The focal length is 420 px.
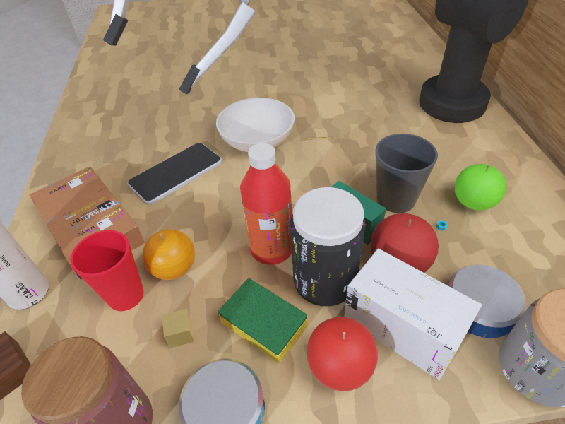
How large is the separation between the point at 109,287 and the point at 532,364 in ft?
1.48

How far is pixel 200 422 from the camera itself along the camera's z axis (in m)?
0.41

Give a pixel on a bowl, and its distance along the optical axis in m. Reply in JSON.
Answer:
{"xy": [255, 123], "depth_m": 0.786}

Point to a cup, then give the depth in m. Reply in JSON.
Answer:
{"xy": [103, 257], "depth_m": 0.525}

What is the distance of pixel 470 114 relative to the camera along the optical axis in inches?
29.61

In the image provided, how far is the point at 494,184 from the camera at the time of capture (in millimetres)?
578

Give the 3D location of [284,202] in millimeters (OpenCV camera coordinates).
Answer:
(2, -11, 499)

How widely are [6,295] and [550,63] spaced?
0.88 metres

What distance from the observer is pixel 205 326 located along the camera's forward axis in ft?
1.69

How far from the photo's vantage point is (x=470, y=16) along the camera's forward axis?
0.65m

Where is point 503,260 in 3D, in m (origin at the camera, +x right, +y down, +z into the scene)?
(0.295, 0.064, 0.560)

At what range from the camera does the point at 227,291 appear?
54.8 centimetres

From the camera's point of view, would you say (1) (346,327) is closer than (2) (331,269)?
Yes

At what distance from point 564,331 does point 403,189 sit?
0.26 meters

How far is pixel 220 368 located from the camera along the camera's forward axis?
17.44 inches

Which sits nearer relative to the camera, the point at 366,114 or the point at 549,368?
the point at 549,368

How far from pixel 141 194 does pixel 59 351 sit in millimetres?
344

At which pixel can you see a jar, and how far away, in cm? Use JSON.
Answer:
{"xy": [82, 386], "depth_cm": 33.8}

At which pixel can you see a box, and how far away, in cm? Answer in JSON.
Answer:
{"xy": [82, 211], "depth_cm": 60.6}

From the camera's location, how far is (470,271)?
1.672ft

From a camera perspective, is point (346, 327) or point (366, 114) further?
point (366, 114)
